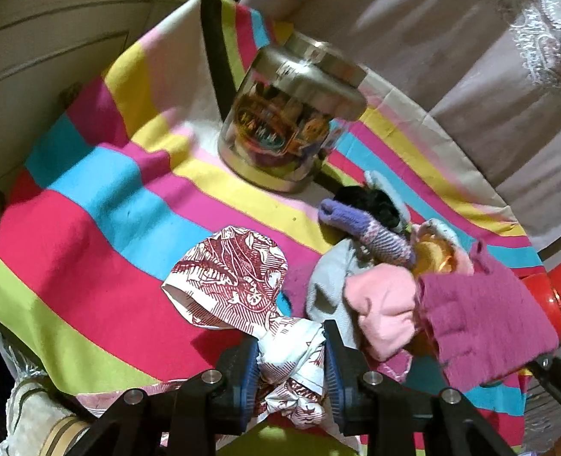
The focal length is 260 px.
Query: Find the distance between the steel-lidded jar at pixel (291, 119) and the camera. [inches]
Result: 9.4
Query: Find the distance between the purple glove at pixel (363, 227) and the camera. [inches]
Result: 10.2
Query: Find the distance between the bright striped cloth at pixel (93, 235) and the camera. [inches]
Result: 5.8
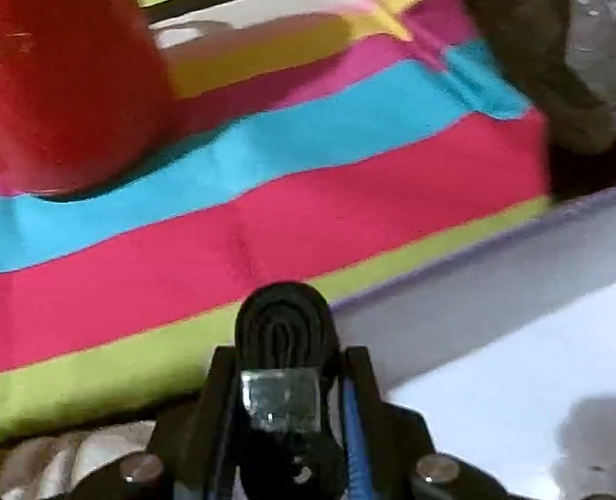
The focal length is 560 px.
Query: Find the distance between the black strap roll at pixel (285, 322) and the camera. [inches]
Result: 4.4
Query: Find the distance between the surface at (561, 28) and the camera. [inches]
Result: 30.6
Query: Find the distance between the surface at (281, 7) and the camera. [inches]
Result: 17.0
